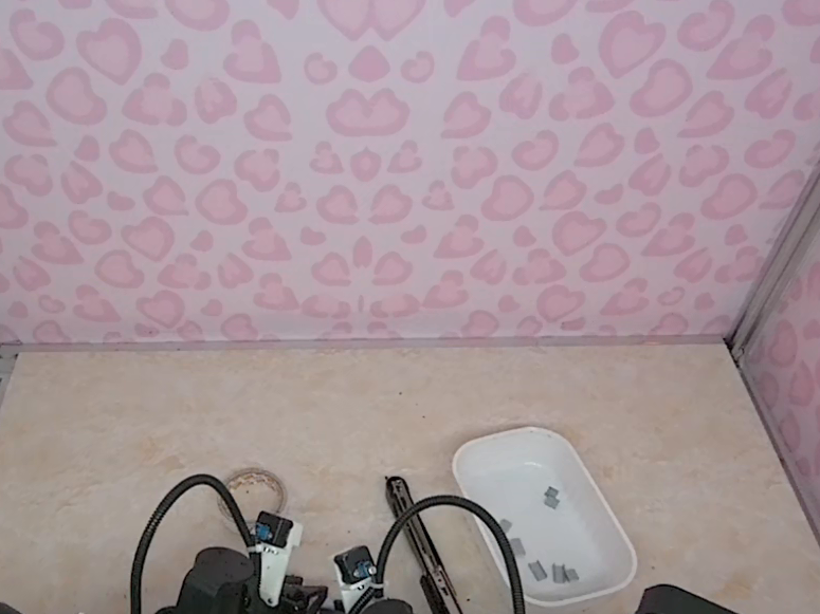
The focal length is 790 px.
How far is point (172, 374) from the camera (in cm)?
121.6
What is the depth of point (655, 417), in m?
1.14
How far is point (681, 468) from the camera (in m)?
1.09
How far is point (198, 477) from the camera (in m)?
0.74
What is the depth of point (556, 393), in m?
1.18
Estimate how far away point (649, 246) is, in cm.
113.9
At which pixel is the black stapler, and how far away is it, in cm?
(442, 599), 93.3 cm
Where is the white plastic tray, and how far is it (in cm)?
(567, 541), 100.8 cm
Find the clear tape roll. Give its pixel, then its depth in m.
(250, 487), 1.065 m
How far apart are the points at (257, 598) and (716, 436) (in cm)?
71.3
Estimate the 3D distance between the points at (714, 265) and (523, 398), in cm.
34.1
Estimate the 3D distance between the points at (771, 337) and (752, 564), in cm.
40.1
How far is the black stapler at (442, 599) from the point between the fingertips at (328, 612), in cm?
13.7
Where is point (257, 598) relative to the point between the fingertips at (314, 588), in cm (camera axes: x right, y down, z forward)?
-5.9, -1.0, -9.5
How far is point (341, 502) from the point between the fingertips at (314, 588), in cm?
15.9
